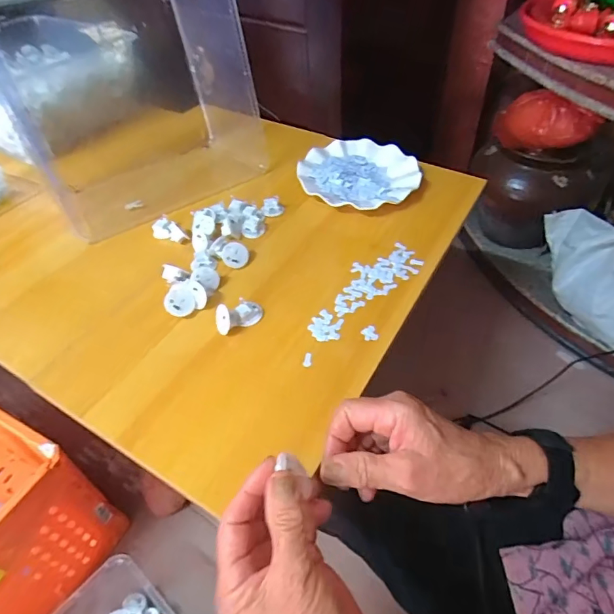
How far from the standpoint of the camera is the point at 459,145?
1382 mm

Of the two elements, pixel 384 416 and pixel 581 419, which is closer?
pixel 384 416

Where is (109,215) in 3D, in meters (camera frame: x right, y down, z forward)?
(-0.288, -0.137, 0.664)

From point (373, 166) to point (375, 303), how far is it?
291 millimetres

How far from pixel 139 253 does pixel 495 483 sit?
49.9 centimetres

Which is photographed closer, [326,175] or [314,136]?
[326,175]

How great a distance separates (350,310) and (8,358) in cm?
37.9

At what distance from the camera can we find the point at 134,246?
0.62m

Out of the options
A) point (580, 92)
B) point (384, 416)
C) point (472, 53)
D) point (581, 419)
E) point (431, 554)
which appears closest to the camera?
point (384, 416)

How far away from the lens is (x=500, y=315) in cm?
121.2

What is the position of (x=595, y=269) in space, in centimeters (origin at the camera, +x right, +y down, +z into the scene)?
(61.3, -8.2, 92.9)

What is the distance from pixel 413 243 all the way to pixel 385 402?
1.061 feet

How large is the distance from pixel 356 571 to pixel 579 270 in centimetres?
76.9

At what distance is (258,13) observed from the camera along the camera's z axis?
2.453 feet

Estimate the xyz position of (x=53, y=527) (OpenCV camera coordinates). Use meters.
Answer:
(-0.361, 0.311, 0.685)

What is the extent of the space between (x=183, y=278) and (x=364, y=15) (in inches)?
31.74

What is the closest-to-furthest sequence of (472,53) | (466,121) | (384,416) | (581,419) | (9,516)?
1. (384,416)
2. (9,516)
3. (581,419)
4. (472,53)
5. (466,121)

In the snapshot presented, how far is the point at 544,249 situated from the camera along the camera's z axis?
3.893 ft

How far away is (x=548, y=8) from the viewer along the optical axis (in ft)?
2.80

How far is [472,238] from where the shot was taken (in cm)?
128.9

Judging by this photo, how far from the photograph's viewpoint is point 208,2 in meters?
0.77

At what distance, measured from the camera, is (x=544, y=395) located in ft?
3.15
